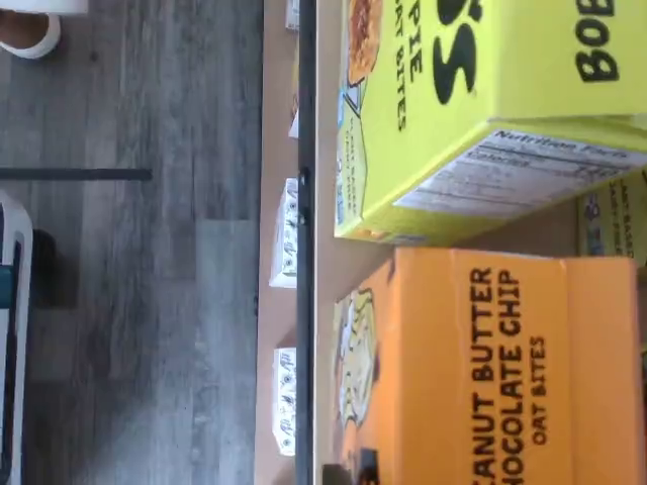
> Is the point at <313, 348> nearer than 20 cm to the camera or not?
no
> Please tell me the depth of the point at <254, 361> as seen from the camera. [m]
0.963 m
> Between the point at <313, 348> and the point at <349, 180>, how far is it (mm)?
76 mm
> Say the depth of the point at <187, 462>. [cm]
92.2 cm
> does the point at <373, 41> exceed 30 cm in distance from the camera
no
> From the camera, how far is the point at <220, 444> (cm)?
93.3 cm
